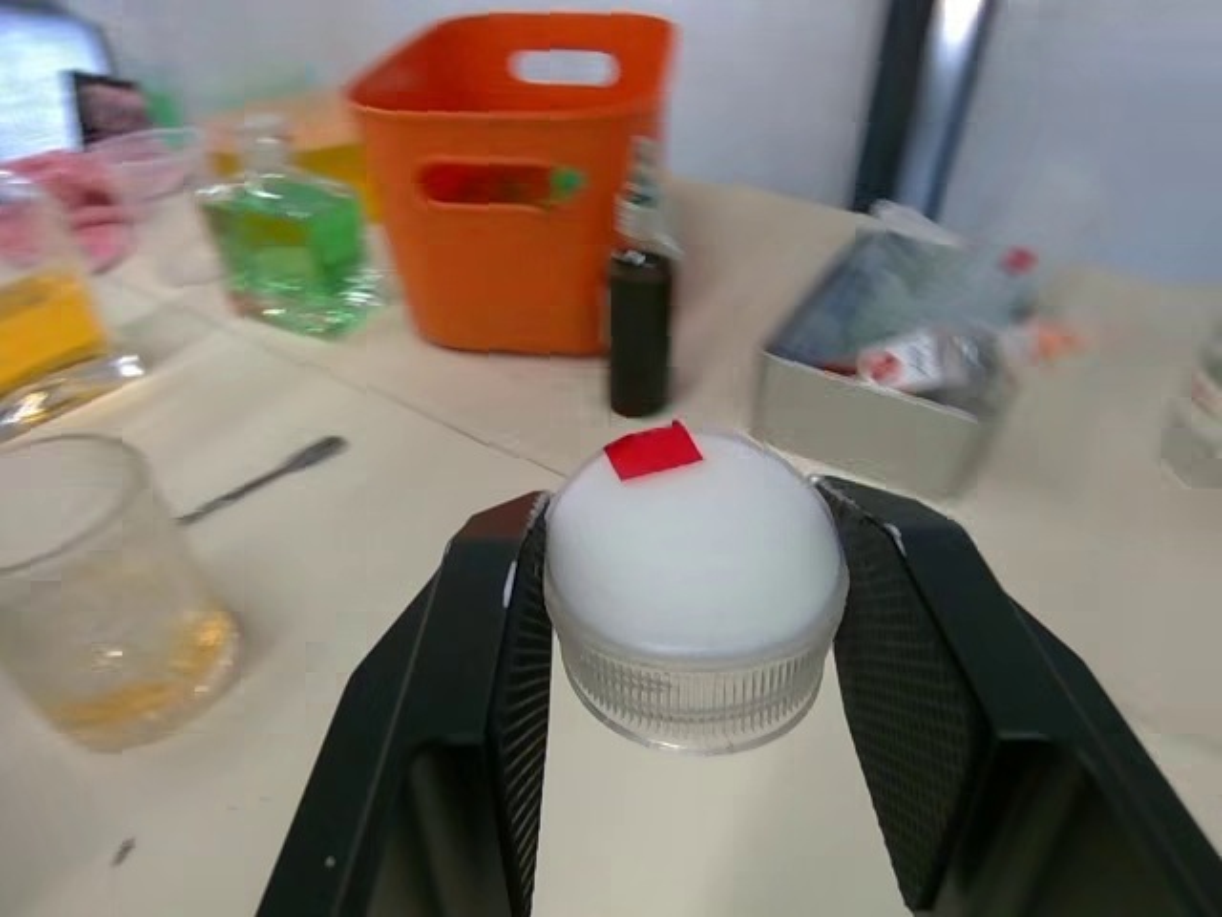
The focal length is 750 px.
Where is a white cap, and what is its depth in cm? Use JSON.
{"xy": [692, 556], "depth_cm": 8.1}
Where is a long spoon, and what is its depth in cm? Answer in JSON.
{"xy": [268, 478], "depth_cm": 38.6}
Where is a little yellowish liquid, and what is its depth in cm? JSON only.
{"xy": [115, 669], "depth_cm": 25.3}
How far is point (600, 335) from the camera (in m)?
0.45
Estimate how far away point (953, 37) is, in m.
0.68
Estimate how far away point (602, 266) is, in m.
0.42
